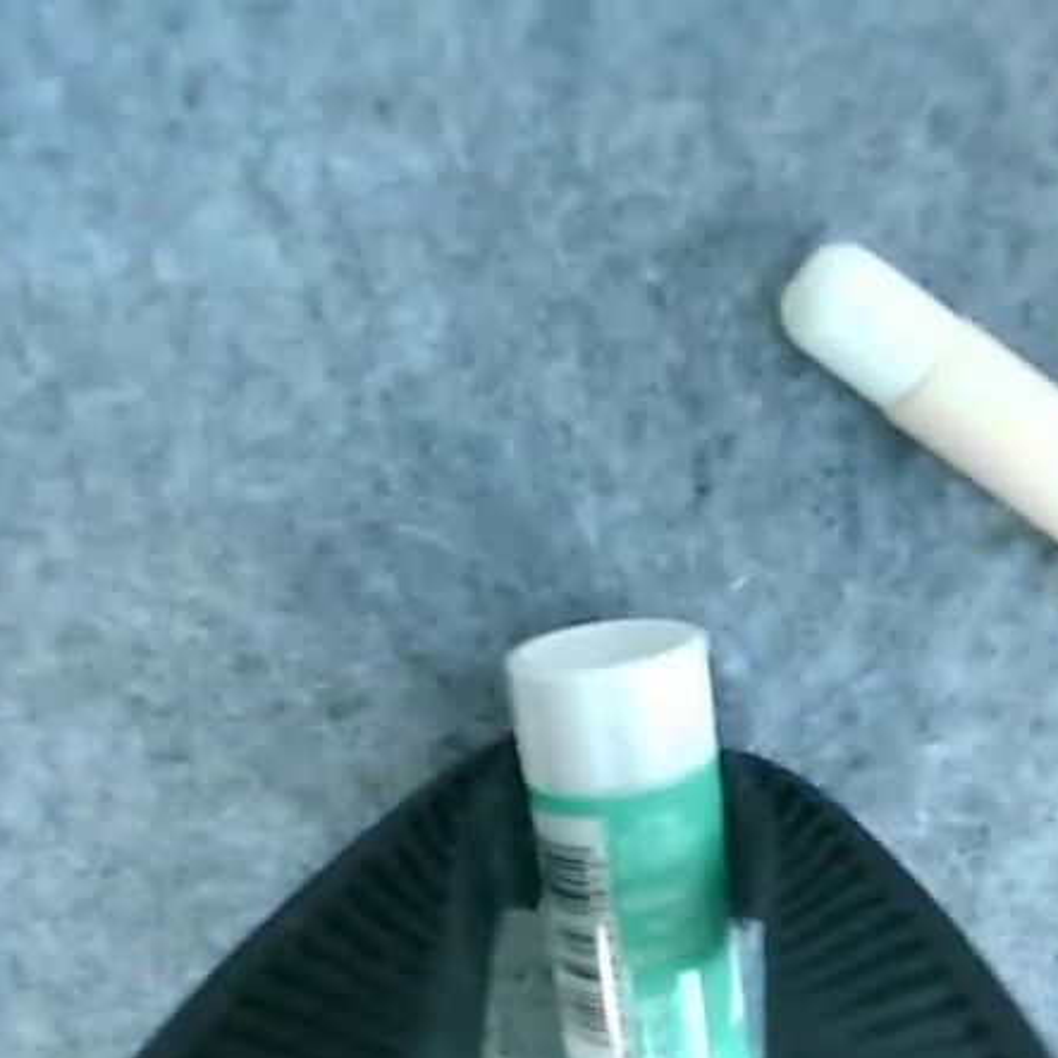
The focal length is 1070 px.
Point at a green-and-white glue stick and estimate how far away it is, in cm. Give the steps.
Pixel: (624, 863)
Opposite edges: (543, 903), (730, 876)
Apparent span = √((730 − 543)² + (903 − 876)²) = 189 px
True span ≈ 1.9 cm
Depth = focal length × true span / apparent span = 1070 × 1.9 / 189 = 10.8 cm
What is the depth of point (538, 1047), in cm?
12.4
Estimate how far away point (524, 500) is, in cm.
11.2
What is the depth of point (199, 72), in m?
0.10
